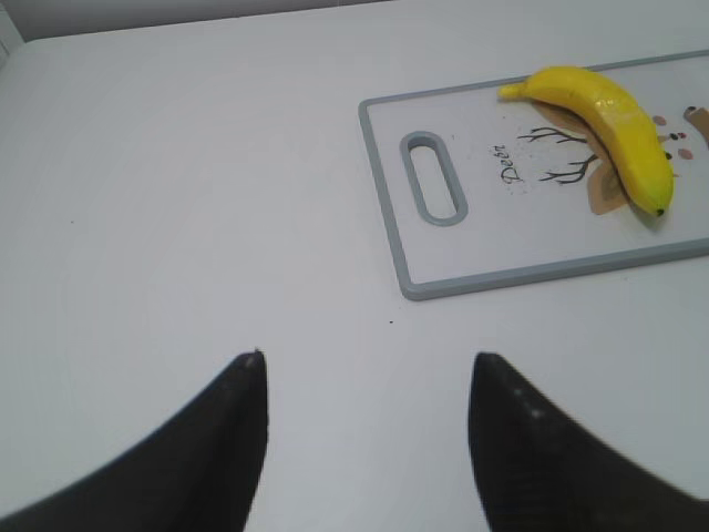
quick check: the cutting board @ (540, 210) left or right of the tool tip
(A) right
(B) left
A
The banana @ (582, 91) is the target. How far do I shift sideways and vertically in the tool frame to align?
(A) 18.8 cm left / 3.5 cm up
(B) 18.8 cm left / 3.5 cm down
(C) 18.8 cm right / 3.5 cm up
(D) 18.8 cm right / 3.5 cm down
C
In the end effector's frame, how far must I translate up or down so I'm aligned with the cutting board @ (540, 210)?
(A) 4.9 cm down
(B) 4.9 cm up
A
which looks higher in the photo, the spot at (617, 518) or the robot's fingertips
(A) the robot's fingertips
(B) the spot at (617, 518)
A
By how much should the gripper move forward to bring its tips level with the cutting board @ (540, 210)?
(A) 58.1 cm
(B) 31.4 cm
B
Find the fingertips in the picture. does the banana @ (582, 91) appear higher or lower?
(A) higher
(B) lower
A
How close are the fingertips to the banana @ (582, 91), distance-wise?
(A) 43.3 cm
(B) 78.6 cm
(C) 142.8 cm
A
